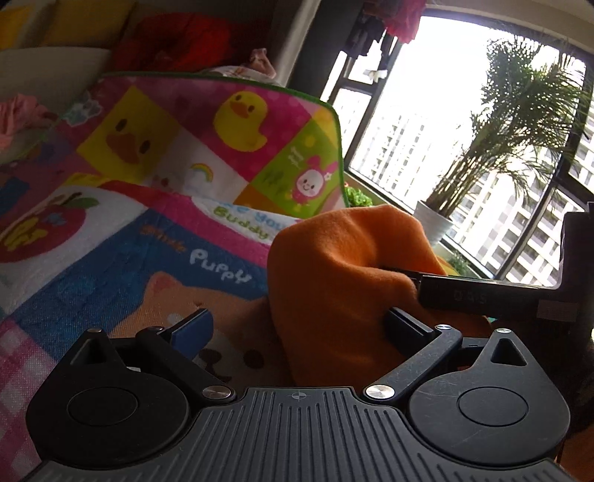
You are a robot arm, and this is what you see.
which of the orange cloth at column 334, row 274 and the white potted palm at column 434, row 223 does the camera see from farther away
Between the orange cloth at column 334, row 274 and the white potted palm at column 434, row 223, the object deeper in the scene is the white potted palm.
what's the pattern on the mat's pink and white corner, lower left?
checked, gingham style
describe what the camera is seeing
A black gripper in front of a bunched orange cloth on a colourful cartoon mat, with a potted plant by large windows and tall buildings outside.
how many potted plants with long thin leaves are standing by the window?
There is one.
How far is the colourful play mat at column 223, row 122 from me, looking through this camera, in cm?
The colourful play mat at column 223, row 122 appears at a camera distance of 49.2 cm.
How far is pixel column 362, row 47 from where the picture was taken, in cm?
The z-distance from the camera to pixel column 362, row 47 is 205.8 cm.
